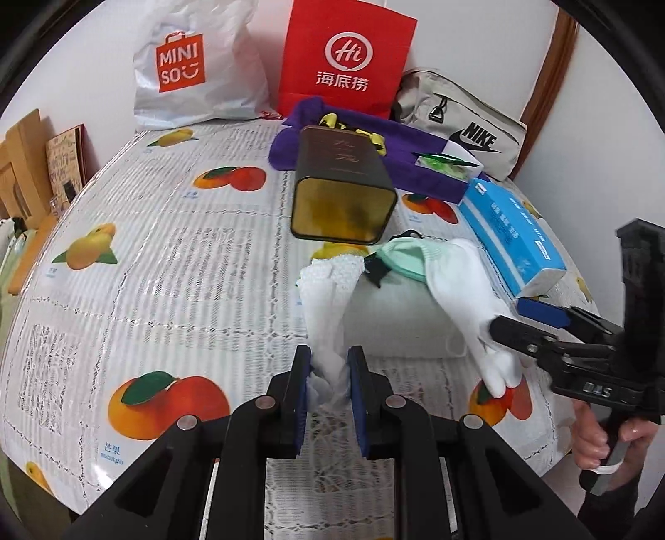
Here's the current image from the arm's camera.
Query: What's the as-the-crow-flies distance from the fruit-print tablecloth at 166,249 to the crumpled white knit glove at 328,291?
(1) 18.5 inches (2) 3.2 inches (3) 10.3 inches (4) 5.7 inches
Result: 4
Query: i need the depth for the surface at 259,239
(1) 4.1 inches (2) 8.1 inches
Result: 2
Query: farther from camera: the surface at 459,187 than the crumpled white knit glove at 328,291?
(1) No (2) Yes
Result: 2
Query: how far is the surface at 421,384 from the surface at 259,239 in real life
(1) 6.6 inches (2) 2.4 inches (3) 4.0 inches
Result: 1
